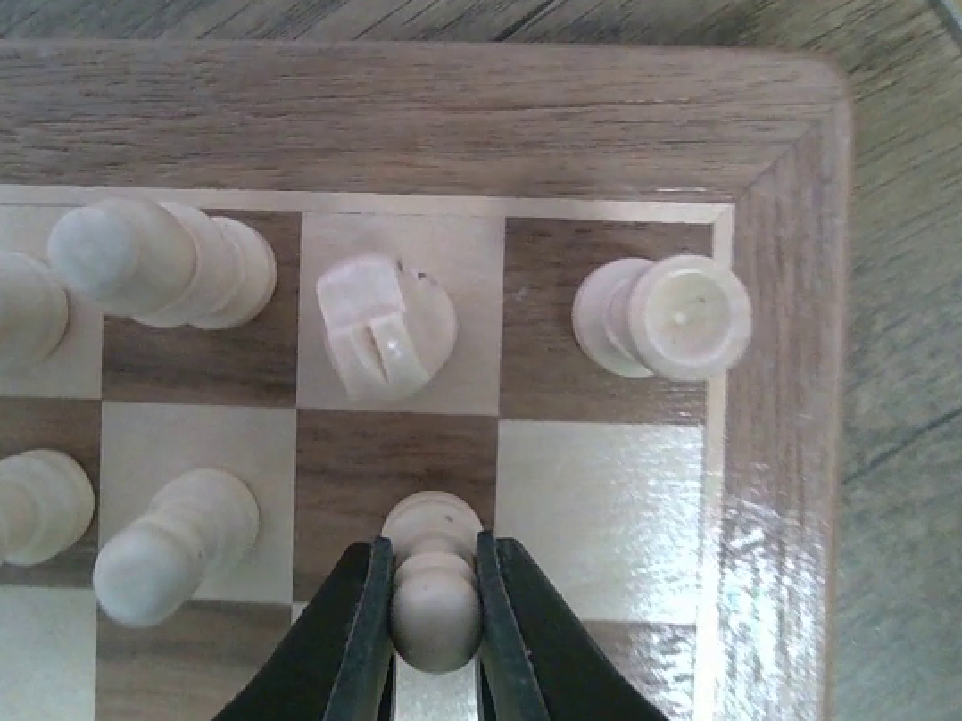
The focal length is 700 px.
distance from camera to the board (m)? 0.105
What does the pawn at (x=197, y=529) measure across (m)? 0.011
What is the distance between the board at (x=509, y=168) and the pawn at (x=197, y=529), measured point to point (m)? 0.067
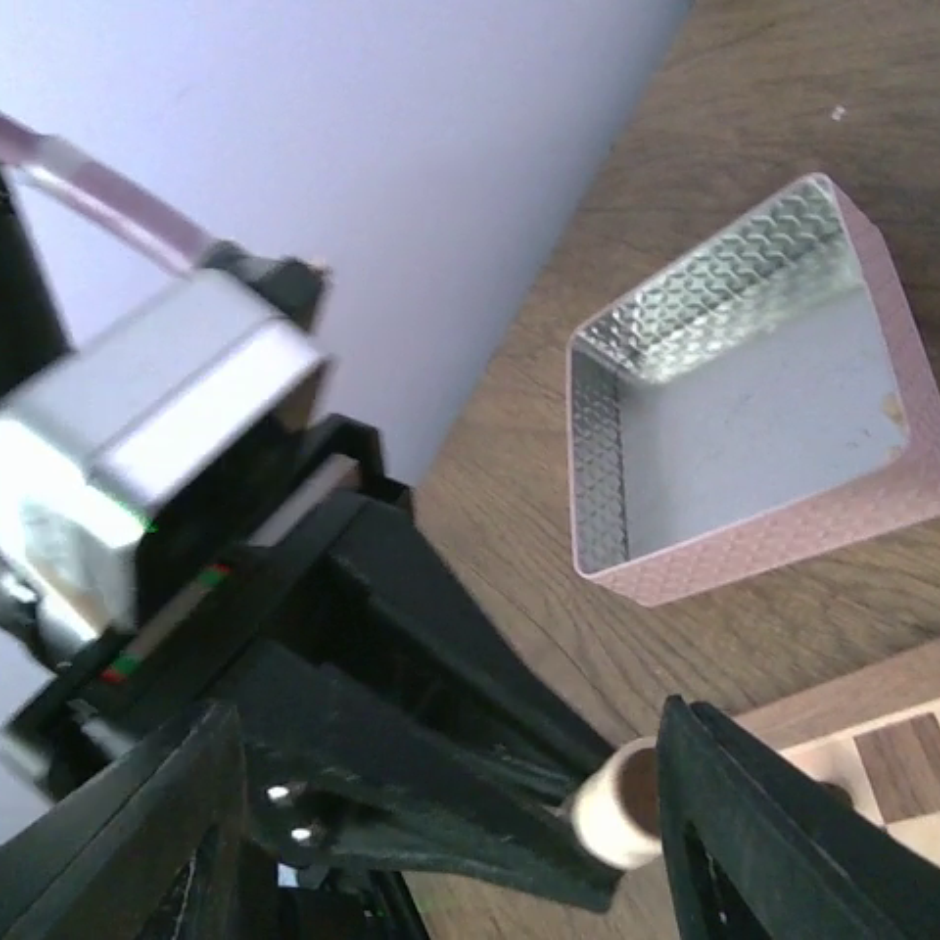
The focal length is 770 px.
distance from camera to the small metal tray (m)? 0.398
What does the small metal tray measure across (m)? 0.182
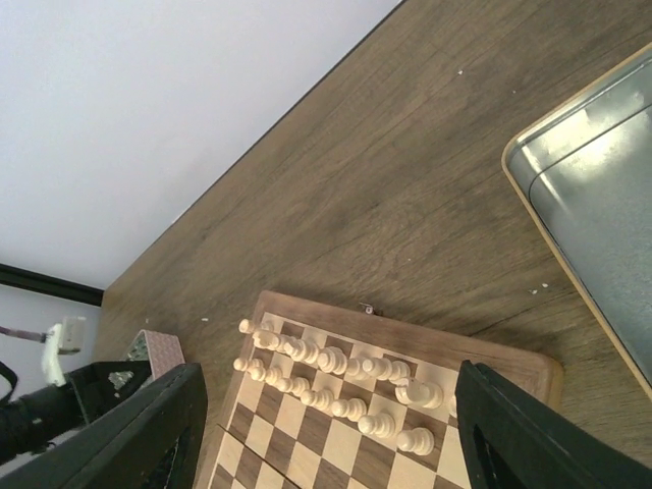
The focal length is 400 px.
distance from camera to the board at (x=313, y=448) (m)? 0.313
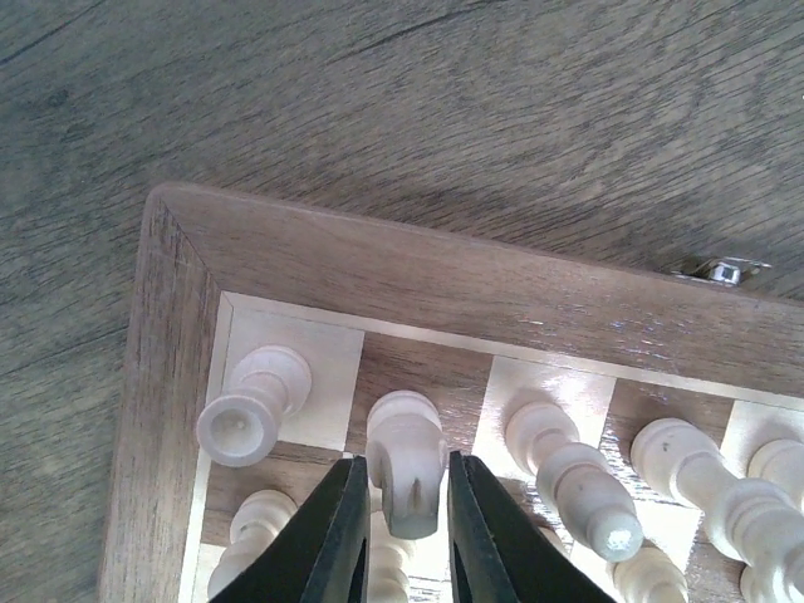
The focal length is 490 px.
distance from camera to the board (m)? 0.115
